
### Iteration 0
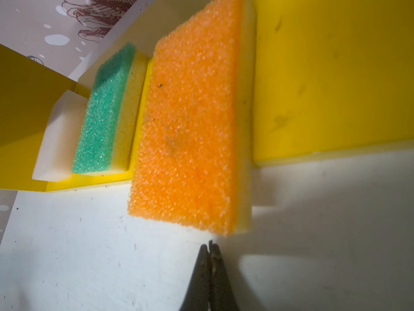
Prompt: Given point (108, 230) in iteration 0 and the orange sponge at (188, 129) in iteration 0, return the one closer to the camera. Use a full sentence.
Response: Between point (108, 230) in iteration 0 and the orange sponge at (188, 129) in iteration 0, the lens is nearest to the orange sponge at (188, 129) in iteration 0.

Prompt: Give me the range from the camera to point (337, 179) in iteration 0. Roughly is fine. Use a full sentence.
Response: The camera is separated from point (337, 179) in iteration 0 by 0.07 m.


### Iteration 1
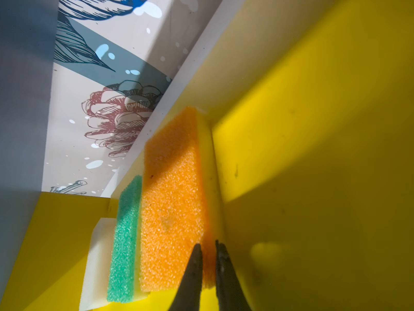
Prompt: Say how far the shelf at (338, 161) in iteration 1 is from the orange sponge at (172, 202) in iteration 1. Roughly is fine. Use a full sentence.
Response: The orange sponge at (172, 202) in iteration 1 lies at a distance from the shelf at (338, 161) in iteration 1 of about 0.10 m.


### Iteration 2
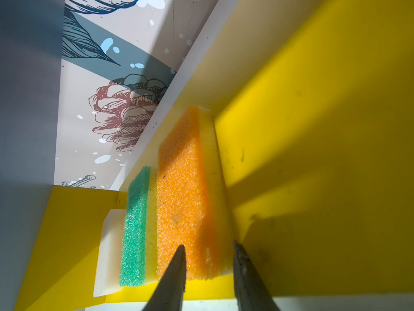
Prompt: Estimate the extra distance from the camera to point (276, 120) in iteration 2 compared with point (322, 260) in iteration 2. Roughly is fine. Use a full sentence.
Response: Seen from the camera, point (276, 120) in iteration 2 lies further off than point (322, 260) in iteration 2 by about 0.03 m.


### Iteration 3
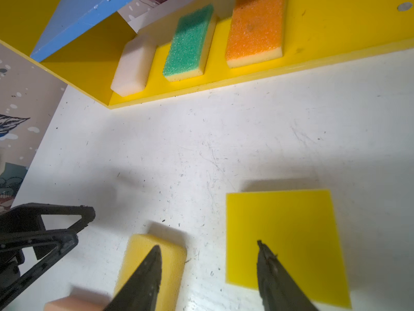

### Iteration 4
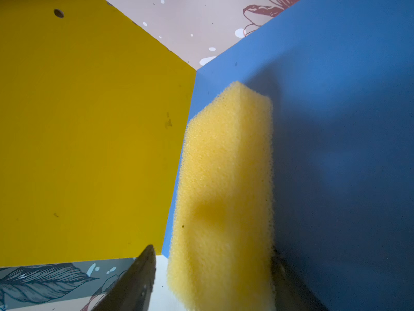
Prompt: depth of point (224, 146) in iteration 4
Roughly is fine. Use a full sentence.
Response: By my estimate, point (224, 146) in iteration 4 is 0.10 m from the camera.

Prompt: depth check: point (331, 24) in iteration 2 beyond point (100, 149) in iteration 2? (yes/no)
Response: No.

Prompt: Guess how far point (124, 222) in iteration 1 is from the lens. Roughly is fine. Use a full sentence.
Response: The distance between the lens and point (124, 222) in iteration 1 is 0.21 m.

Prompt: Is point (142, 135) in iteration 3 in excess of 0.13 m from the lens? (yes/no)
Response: Yes.

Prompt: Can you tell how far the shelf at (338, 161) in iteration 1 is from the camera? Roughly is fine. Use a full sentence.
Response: The camera is separated from the shelf at (338, 161) in iteration 1 by 0.07 m.

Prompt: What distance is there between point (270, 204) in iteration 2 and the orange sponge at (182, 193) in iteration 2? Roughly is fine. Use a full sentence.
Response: The vector from point (270, 204) in iteration 2 to the orange sponge at (182, 193) in iteration 2 has a length of 0.06 m.

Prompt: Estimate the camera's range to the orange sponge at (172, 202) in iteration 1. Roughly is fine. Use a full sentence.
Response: The camera sees the orange sponge at (172, 202) in iteration 1 at a depth of 0.13 m.

